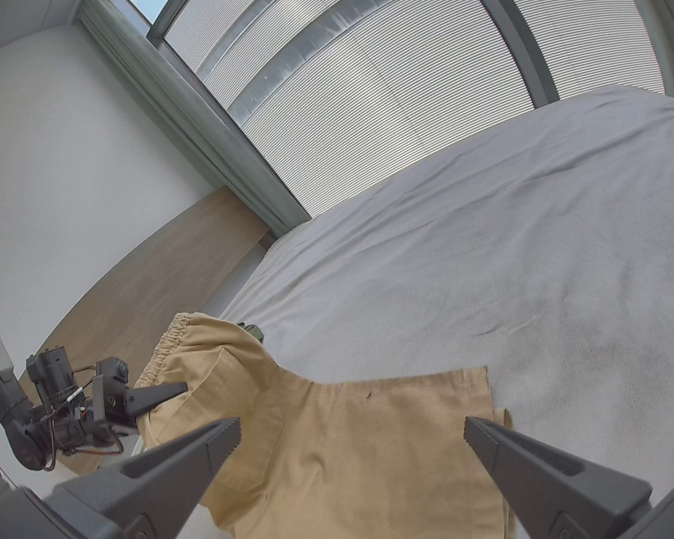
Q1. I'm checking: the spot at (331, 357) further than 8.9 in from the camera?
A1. yep

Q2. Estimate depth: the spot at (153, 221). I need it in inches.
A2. ~40.6 in

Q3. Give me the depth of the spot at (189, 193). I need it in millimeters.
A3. ~1249 mm

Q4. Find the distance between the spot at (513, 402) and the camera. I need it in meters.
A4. ~0.151 m

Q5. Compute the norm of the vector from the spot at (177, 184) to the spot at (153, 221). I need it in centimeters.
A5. ~29.7 cm

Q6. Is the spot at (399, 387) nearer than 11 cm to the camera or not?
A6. nope

